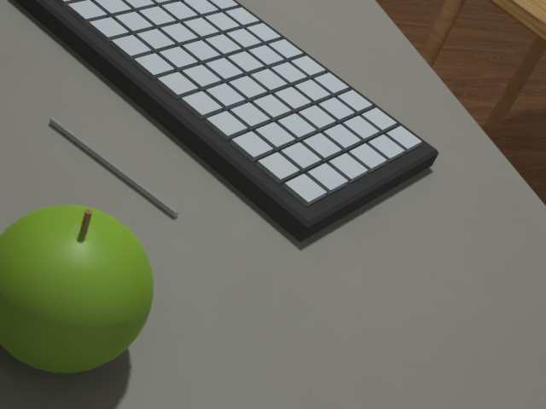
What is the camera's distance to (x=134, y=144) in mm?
463

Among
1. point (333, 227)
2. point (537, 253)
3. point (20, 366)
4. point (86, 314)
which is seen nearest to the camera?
point (86, 314)

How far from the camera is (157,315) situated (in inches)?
14.98

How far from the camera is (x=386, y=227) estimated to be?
0.480 m

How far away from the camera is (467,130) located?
1.926ft

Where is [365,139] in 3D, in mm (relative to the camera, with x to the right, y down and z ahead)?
(52, -37, 508)

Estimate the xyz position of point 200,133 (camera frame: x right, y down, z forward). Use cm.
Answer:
(-3.8, -3.7, 46.6)

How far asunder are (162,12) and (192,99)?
0.087 metres

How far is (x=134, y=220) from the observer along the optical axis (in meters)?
0.420

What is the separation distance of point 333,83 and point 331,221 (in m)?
0.115

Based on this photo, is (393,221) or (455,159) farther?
(455,159)

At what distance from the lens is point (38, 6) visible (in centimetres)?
51.3

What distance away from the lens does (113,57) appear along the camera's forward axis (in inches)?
19.35

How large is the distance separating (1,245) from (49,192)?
98mm

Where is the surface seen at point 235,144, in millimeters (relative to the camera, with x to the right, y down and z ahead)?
(-19, -31, 464)

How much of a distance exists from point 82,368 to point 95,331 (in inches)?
0.81

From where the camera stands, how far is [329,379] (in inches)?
15.16

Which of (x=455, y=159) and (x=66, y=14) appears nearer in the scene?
(x=66, y=14)

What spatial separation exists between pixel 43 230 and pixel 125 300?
0.038 m

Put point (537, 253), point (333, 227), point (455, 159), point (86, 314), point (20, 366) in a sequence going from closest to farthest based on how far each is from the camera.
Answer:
point (86, 314)
point (20, 366)
point (333, 227)
point (537, 253)
point (455, 159)

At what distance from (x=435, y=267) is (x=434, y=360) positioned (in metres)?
0.066

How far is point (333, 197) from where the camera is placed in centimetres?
46.0

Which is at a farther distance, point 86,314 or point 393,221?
point 393,221
